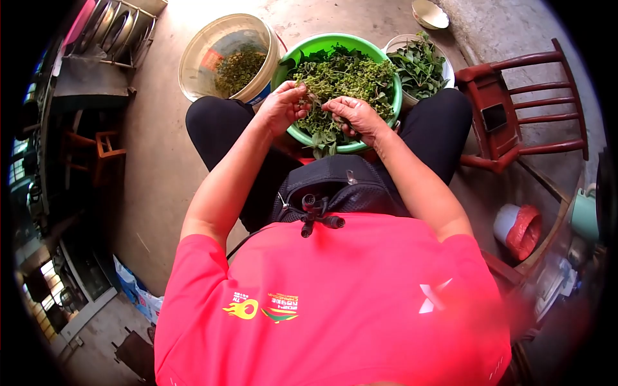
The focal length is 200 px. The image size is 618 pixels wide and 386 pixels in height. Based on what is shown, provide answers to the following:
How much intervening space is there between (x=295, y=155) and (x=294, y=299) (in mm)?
647

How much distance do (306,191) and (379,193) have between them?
0.363ft

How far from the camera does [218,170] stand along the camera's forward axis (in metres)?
0.303

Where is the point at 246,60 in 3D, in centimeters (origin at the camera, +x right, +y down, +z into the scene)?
(-23.6, -50.1, 57.4)

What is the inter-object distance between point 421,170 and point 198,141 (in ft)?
1.425

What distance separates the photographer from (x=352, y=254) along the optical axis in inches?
7.98

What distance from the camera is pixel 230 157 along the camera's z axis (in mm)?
315

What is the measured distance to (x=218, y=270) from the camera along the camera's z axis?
0.692ft

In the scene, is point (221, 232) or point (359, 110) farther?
point (359, 110)

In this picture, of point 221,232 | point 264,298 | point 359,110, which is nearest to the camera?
point 264,298

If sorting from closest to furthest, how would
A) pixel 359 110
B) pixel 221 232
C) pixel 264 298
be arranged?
pixel 264 298, pixel 221 232, pixel 359 110

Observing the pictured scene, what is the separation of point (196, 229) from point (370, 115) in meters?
0.362

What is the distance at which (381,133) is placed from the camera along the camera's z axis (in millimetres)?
336

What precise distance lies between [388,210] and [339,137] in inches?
11.65

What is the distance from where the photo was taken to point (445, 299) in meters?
0.146

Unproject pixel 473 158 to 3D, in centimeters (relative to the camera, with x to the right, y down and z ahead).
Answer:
(64.1, -15.2, 57.0)

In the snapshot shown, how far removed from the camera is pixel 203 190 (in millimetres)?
292

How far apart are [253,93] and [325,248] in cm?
43.7

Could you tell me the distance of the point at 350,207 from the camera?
272 millimetres

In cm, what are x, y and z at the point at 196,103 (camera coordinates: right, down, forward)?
(-24.7, -20.2, 34.1)

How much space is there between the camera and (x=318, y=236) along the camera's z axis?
228 mm
